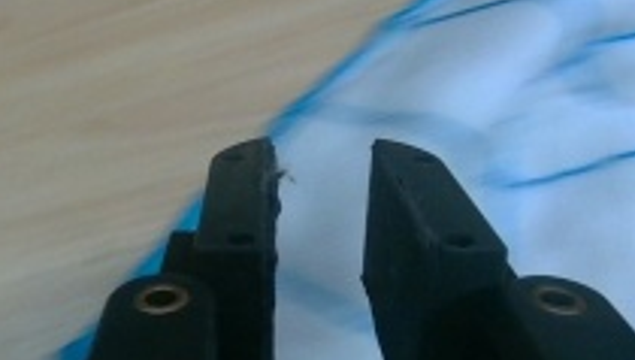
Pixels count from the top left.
Query: Is it point (548, 13) or point (379, 358) that's farther from the camera?
Result: point (548, 13)
Query: depth of point (358, 310)
Result: 16 cm
Query: Which object has the greater depth, point (591, 340) or point (630, 279)?
Result: point (630, 279)
